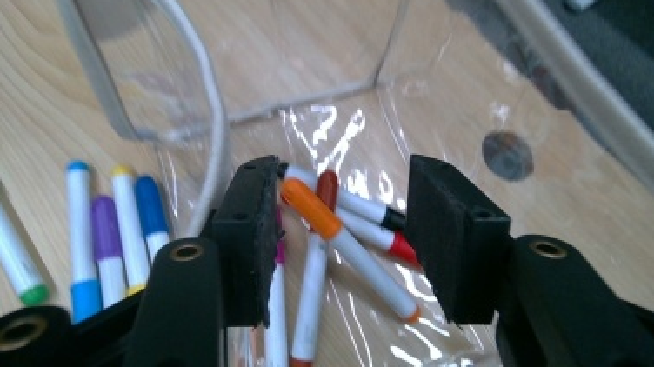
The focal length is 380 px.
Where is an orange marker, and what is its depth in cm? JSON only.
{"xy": [296, 195], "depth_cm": 25.4}
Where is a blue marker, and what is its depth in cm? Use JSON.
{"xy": [153, 223], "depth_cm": 26.3}
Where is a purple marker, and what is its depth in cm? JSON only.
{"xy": [106, 244], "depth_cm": 25.4}
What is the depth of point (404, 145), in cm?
32.8
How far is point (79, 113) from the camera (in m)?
0.30
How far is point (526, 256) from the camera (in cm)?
6.6
